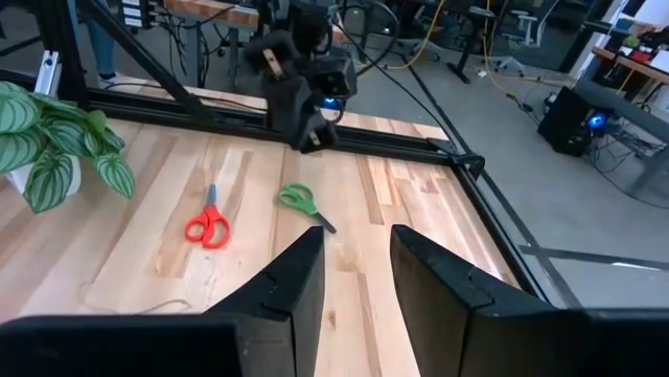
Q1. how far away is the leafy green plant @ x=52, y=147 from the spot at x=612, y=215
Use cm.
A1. It comes to 314.2 centimetres.

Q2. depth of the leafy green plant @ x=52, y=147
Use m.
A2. Its depth is about 0.375 metres.

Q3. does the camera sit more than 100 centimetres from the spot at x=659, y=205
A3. Yes

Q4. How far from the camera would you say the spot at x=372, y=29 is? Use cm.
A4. About 481.5 centimetres.

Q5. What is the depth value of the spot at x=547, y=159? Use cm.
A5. About 298.7 centimetres.

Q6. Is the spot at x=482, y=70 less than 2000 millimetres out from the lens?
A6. No

